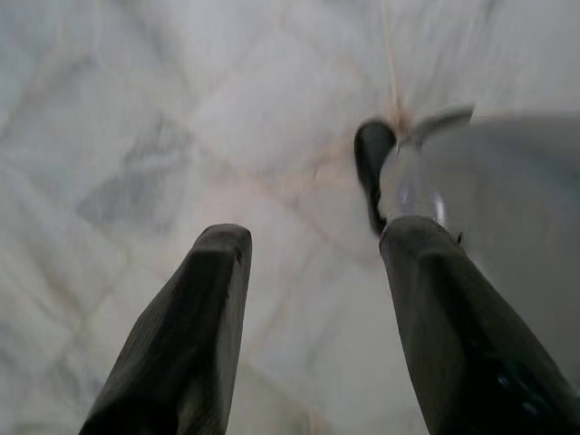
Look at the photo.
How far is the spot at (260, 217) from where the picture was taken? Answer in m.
0.624 meters, roughly.
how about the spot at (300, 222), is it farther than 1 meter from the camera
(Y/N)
N
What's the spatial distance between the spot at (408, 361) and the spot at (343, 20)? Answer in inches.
About 22.0 inches, straight-line.
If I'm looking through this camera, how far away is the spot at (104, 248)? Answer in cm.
I'd say 66.0 centimeters.
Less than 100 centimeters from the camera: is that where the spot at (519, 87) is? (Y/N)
Y
